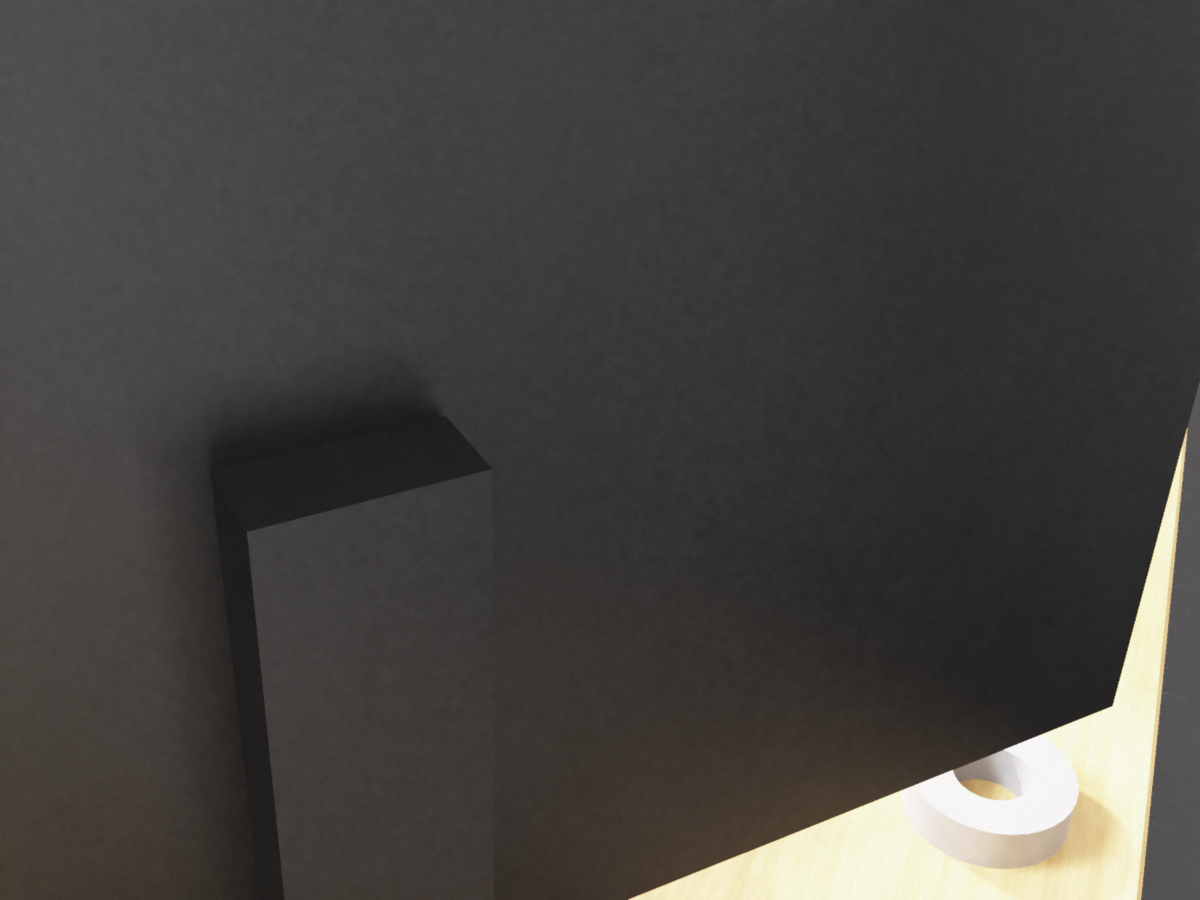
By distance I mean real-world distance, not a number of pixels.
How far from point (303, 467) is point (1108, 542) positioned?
0.29m

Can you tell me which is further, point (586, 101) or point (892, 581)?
point (892, 581)

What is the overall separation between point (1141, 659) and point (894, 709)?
284 millimetres

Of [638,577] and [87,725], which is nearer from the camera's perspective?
[87,725]

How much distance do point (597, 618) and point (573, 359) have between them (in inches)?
3.19

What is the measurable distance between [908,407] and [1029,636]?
0.411ft

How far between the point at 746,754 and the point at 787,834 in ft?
0.15

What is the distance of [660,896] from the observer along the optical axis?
0.61 meters

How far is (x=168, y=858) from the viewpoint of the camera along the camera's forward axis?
1.275 feet

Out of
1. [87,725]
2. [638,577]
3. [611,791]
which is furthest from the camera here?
[611,791]

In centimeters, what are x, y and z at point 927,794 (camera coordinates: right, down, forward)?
(13.1, 13.8, 63.4)

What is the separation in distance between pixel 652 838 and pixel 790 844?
171 millimetres

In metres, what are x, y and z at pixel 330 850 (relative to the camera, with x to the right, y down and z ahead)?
(-0.064, 0.095, 0.377)

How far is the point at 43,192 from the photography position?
295 millimetres

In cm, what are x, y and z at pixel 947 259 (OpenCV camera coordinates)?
(9.2, -5.1, 42.0)

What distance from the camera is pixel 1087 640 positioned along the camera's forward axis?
54.3cm

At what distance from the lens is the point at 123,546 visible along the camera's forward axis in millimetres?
340

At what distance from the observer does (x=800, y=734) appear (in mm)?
490

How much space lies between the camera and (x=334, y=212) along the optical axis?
326 mm

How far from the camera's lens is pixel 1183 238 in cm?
46.3

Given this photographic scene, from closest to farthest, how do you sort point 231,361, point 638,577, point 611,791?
point 231,361, point 638,577, point 611,791

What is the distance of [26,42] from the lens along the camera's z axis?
11.03 inches
